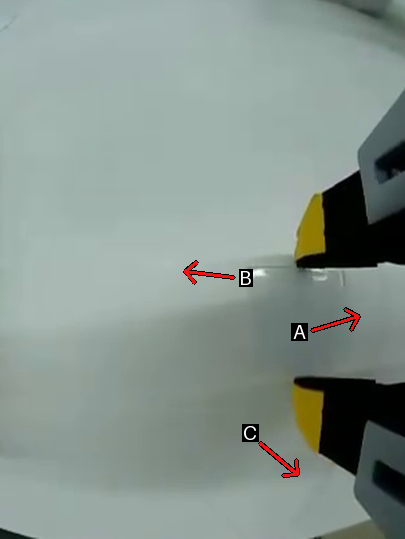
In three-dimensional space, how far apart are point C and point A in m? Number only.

0.084

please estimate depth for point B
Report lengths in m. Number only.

0.129

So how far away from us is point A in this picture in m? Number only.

0.123

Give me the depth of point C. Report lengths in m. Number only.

0.108

